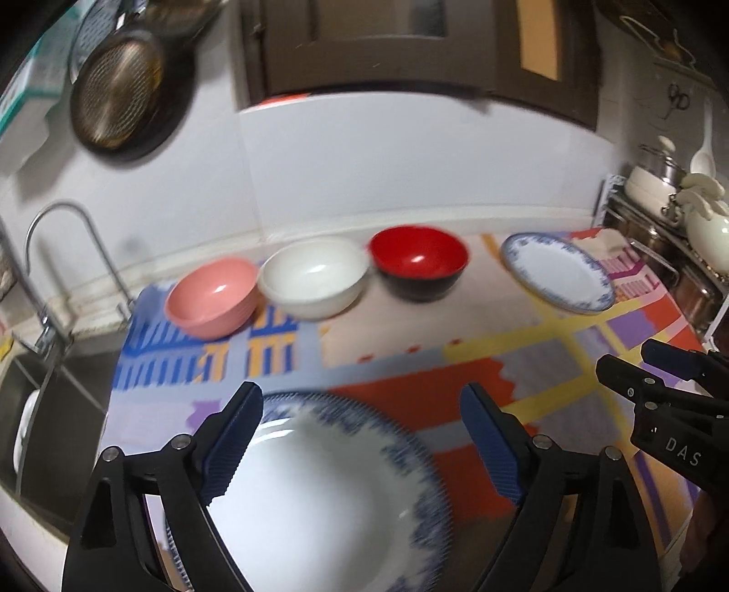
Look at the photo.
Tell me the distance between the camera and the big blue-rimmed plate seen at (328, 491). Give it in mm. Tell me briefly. Roughly 175 mm.
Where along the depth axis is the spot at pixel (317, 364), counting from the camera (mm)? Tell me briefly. I'd say 279 mm.
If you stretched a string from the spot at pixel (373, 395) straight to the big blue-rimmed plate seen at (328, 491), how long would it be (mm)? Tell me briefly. Just about 98 mm.
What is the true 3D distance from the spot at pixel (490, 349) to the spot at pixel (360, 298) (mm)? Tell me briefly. Roughly 167 mm in a straight line.
